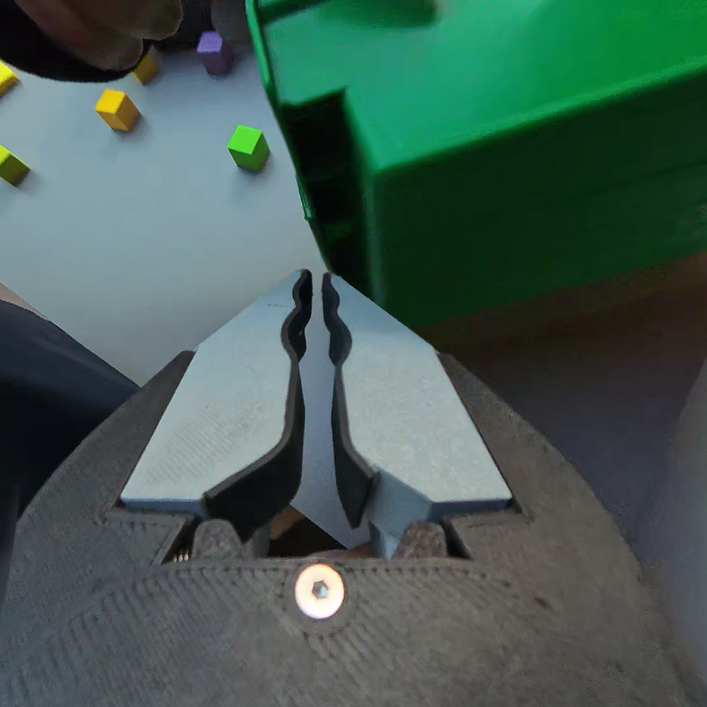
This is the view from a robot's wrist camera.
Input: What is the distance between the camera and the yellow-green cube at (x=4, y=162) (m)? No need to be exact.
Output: 0.35 m
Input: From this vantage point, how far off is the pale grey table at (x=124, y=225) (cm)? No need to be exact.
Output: 35 cm
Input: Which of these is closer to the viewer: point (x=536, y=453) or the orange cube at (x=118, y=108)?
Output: Point (x=536, y=453)
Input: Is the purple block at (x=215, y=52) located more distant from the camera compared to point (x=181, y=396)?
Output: Yes
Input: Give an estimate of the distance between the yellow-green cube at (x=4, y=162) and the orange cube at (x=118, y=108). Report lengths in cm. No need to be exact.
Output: 13 cm
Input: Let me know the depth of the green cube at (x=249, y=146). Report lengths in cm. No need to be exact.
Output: 33 cm
